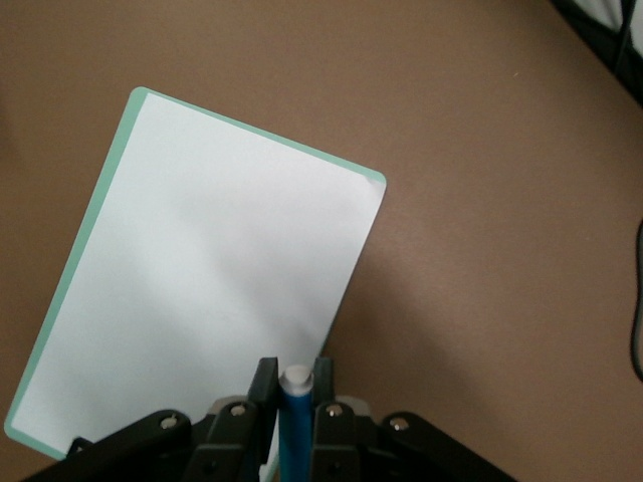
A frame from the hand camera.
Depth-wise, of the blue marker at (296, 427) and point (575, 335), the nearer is the blue marker at (296, 427).
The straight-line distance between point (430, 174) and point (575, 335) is 15.7 centimetres.
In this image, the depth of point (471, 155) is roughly 29.0 centimetres.
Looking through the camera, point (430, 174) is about 29.3 centimetres away.
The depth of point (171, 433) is 10.6 centimetres.
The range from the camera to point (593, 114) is 28.3 centimetres.
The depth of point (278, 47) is 30.7 centimetres.
